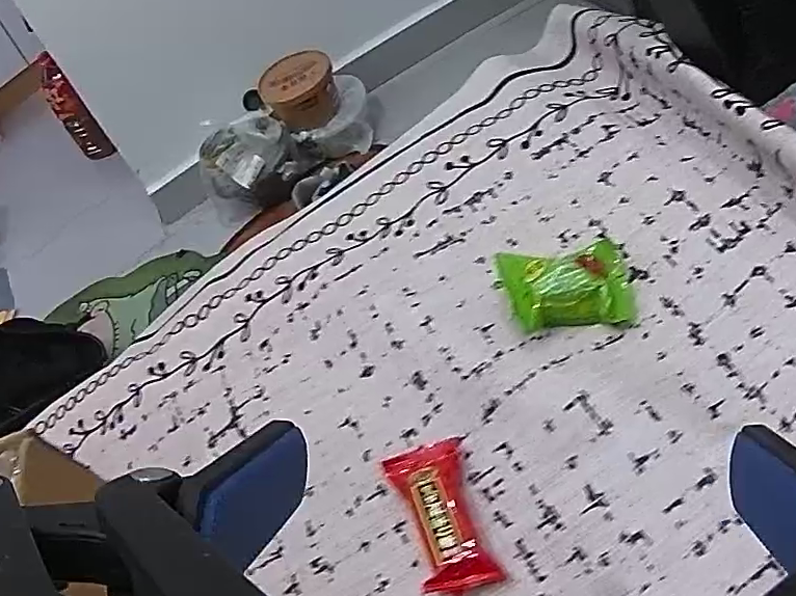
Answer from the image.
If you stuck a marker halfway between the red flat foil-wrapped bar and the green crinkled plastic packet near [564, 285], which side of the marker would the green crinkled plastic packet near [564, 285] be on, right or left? right
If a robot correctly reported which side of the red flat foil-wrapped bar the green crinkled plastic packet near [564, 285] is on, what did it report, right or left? right
